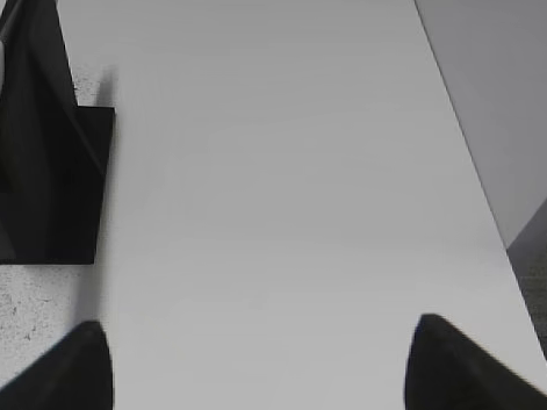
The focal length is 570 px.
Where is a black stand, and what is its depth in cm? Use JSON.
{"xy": [43, 156], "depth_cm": 37.2}
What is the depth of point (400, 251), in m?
0.420
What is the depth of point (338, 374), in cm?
36.0
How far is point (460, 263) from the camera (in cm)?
41.9
